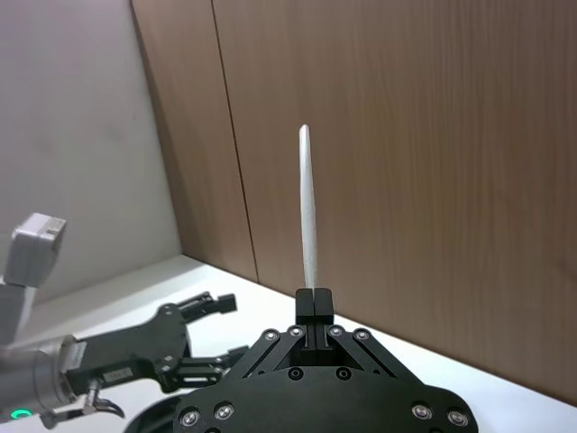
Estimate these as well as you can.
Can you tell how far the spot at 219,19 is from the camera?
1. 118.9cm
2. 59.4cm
2
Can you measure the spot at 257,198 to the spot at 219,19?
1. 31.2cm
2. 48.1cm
1
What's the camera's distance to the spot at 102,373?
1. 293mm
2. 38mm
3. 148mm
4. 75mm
1
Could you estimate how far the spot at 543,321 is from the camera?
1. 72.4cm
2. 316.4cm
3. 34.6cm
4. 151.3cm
3
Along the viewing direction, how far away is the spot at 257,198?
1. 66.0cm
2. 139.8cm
1
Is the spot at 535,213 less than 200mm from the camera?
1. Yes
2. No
2
